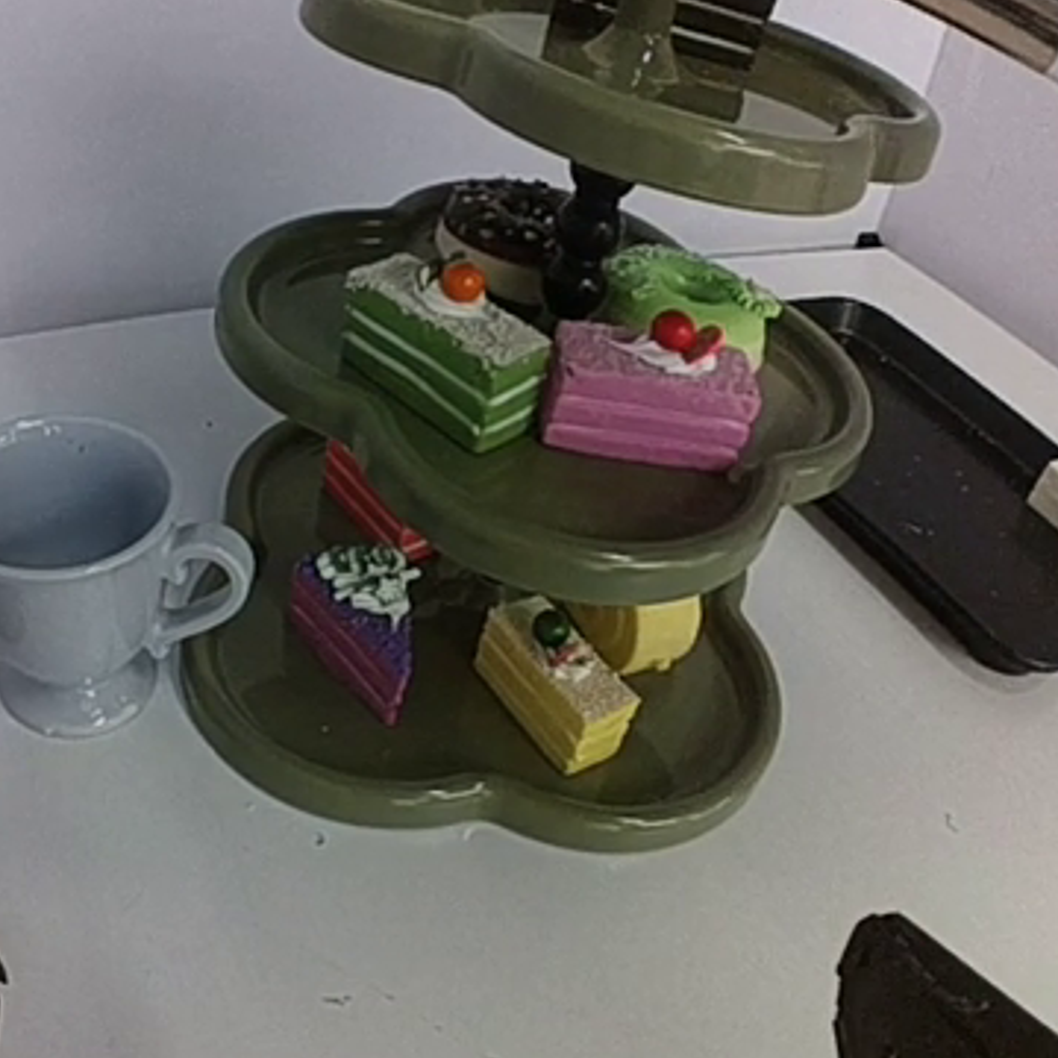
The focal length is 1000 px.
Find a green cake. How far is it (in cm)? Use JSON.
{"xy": [445, 354], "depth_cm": 29.8}
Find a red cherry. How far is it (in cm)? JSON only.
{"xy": [674, 327], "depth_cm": 30.0}
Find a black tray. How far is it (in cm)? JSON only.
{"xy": [950, 471], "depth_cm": 59.7}
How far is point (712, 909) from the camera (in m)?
0.33
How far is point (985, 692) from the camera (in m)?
0.44
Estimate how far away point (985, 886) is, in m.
0.34
